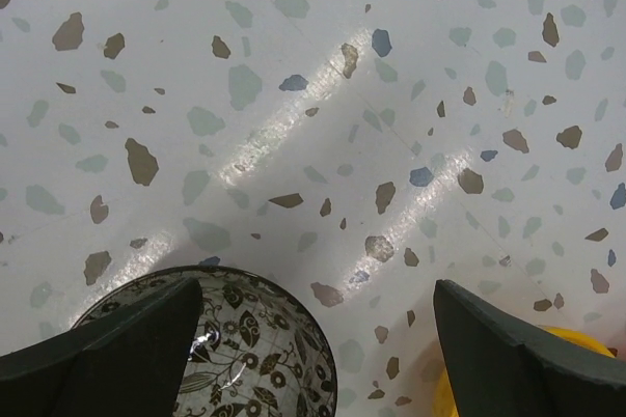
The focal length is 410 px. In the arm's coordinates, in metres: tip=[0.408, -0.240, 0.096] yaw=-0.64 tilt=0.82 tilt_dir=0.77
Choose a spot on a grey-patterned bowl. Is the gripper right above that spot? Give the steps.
Grey-patterned bowl: at (256, 397)
Spot straight below the gripper: (296, 257)
Gap right in the picture ≈ -0.022 m
Gap up in the picture ≈ -0.073 m
Picture right, in the arm's axes = (cos(yaw), sin(yaw)) = (cos(-0.64), sin(-0.64)) = (0.802, -0.597)
Picture up, in the arm's axes = (-sin(yaw), cos(yaw)) = (0.597, 0.802)
Move = gap right × picture right + gap up × picture up = -0.022 × (0.802, -0.597) + (-0.073) × (0.597, 0.802) = (-0.061, -0.045) m
Goal = tip + move = (0.408, -0.240) + (-0.061, -0.045) = (0.347, -0.285) m
Distance to move = √((-0.061)² + (-0.045)²) = 0.076 m
Lined up (within 0.02 m)? 0.076 ≥ 0.02, so no
